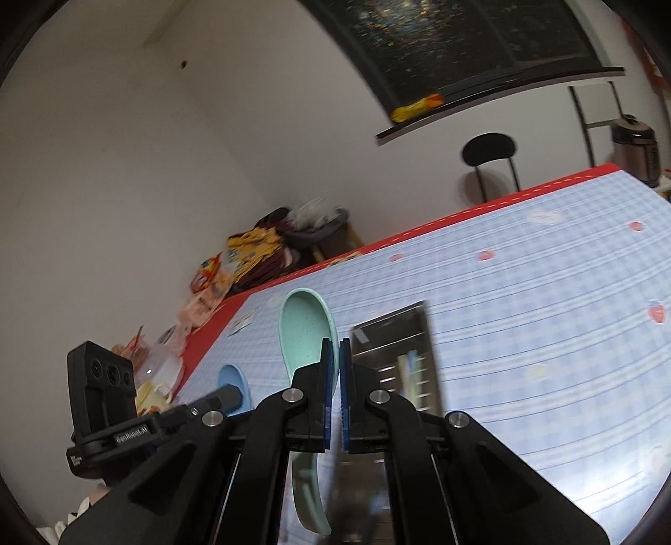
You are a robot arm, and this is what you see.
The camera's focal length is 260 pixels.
How much larger is the depth of the spot at (438, 285) than that of the blue spoon near (233, 380) in cm? Roughly is fine.

17 cm

Taking the spot at (352, 491) as the closer one, how much farther is the cup near (152, 392) in cm? Roughly is fine.

25 cm

Can you tell me which is farther away, the spot at (471, 288) or the spot at (420, 90)?

the spot at (420, 90)

How far back from the lens is the spot at (132, 317) in cm? Roughly is fine.

73 cm

